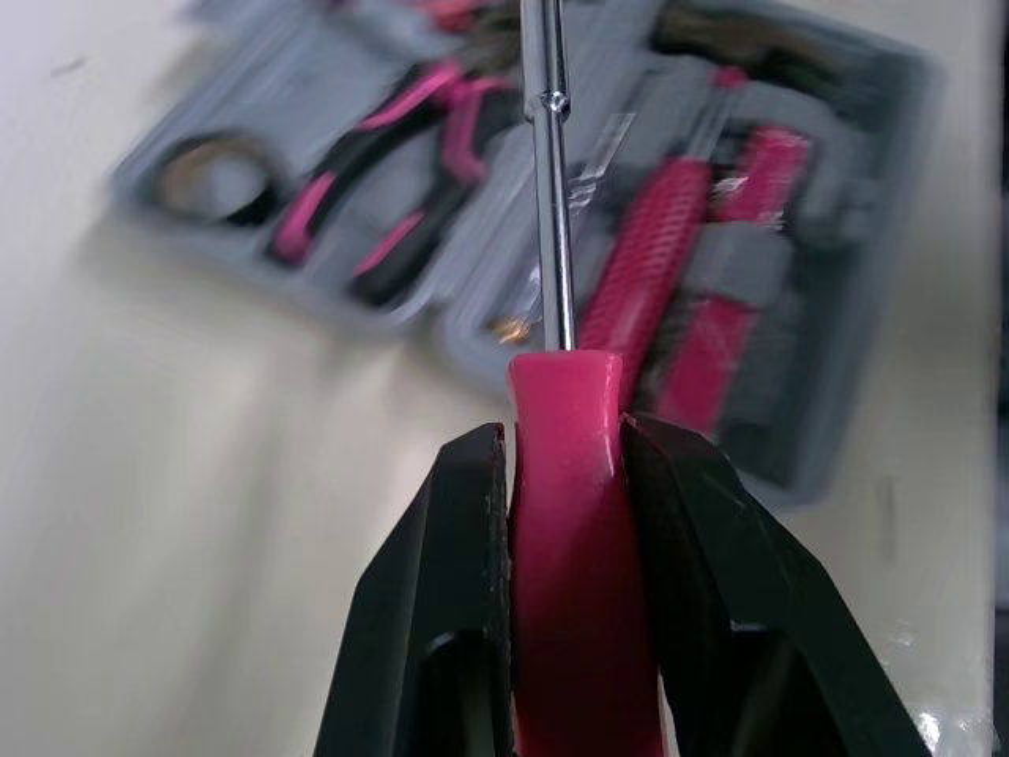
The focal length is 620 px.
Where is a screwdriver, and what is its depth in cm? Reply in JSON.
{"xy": [664, 220], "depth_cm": 20.0}
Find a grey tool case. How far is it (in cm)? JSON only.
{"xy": [306, 70], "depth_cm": 23.1}
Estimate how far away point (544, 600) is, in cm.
7.7
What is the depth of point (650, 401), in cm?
18.0
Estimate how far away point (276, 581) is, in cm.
17.6
